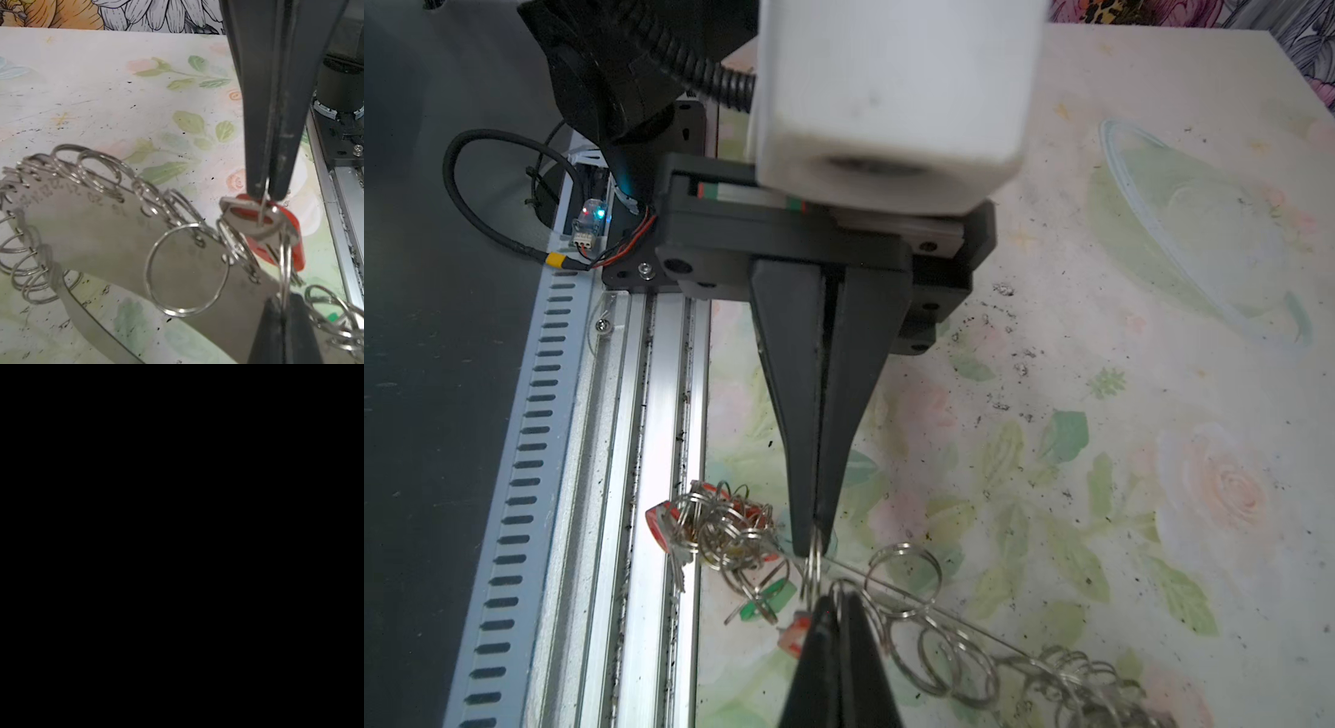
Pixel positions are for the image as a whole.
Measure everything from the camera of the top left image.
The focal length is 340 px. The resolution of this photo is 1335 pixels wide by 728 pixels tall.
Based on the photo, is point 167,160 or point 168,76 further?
point 168,76

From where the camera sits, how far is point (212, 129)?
40.1cm

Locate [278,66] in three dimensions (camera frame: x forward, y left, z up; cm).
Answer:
(7.3, -2.1, 2.5)

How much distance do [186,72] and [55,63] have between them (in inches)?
7.28

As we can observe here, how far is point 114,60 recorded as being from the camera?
21.32 inches

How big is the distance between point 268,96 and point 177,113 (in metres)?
0.360

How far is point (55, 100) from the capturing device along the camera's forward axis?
0.474 m

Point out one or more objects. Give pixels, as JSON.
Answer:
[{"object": "keyring", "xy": [148, 273]}, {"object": "dark metal key", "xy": [252, 222]}, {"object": "red plastic tag", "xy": [297, 250]}]

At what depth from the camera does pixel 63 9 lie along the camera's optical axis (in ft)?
2.293

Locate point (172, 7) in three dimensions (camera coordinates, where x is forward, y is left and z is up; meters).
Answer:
(0.653, 0.019, 0.317)

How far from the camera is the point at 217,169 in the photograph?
0.357m

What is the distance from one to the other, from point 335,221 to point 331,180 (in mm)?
55

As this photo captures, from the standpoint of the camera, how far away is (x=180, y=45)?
568mm

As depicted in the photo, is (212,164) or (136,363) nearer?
(136,363)

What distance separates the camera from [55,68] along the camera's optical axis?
1.755 ft

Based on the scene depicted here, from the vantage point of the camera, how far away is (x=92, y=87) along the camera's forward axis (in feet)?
1.614

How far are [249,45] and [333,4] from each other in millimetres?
21

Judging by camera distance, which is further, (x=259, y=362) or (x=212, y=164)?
(x=212, y=164)
